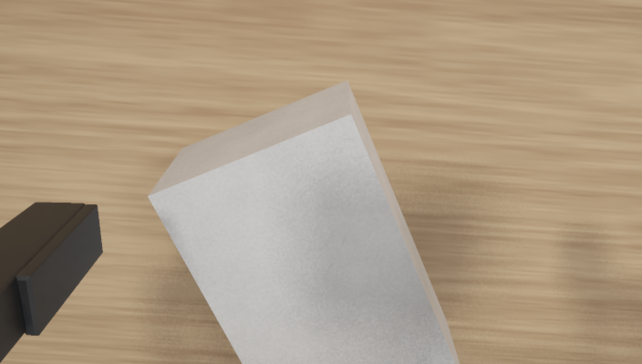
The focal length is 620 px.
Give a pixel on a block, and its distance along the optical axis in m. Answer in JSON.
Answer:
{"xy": [309, 256], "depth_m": 0.157}

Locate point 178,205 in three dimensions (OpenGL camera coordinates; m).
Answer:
(-0.035, -0.006, -0.152)

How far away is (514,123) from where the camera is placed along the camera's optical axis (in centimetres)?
18.2

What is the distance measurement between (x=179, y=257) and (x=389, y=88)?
85mm

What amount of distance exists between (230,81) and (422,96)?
5.6 cm

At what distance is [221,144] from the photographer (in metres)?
0.170

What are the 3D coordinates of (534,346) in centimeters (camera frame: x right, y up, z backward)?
(7.2, -5.5, -21.0)

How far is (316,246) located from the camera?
0.156 meters

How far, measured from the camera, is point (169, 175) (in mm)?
162

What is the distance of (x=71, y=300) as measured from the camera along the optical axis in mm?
206

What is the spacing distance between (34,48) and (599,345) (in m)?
0.201

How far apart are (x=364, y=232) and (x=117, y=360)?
0.112m

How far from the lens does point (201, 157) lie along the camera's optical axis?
16.6cm

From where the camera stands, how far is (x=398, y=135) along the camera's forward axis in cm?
18.4

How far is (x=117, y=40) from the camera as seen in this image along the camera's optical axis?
0.575ft
